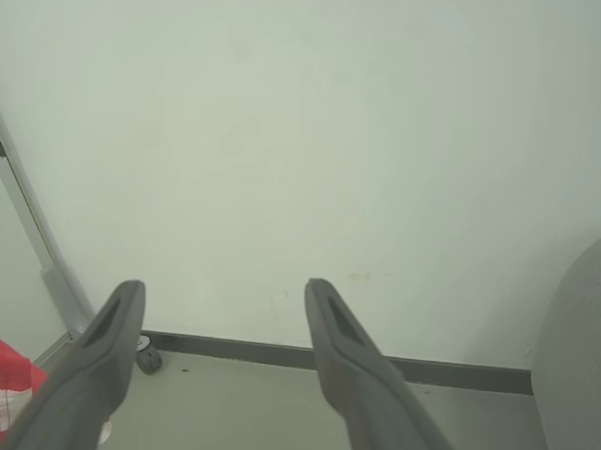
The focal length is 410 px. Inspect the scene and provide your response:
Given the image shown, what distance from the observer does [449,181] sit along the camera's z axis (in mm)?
564

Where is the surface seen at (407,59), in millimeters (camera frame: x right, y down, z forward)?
(121, -192, 518)

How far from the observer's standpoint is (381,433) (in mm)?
65

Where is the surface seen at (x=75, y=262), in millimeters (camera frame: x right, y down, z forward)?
(-498, 79, 827)

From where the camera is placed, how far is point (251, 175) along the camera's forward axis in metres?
0.634

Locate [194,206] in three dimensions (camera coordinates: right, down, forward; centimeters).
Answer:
(-18.3, -3.5, 68.5)

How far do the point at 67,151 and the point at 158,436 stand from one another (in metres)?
0.548

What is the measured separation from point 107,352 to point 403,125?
527mm

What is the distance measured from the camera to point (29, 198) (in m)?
0.765

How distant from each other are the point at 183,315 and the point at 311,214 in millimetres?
374

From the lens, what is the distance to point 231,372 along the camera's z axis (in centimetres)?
78.8

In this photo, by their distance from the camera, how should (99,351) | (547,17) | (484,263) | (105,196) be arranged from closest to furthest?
1. (99,351)
2. (547,17)
3. (484,263)
4. (105,196)

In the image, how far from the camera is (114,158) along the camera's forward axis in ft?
2.246

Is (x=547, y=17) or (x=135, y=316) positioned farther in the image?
(x=547, y=17)

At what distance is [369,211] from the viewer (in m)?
0.609

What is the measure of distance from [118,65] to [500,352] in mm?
739

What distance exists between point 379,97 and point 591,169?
0.845ft

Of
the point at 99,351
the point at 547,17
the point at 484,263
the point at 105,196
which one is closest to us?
the point at 99,351

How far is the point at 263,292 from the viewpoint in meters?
0.727

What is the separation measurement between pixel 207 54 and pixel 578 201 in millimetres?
508

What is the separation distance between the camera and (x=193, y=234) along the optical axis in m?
0.710

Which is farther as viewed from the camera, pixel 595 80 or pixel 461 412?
pixel 461 412

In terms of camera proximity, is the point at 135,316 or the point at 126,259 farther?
the point at 126,259
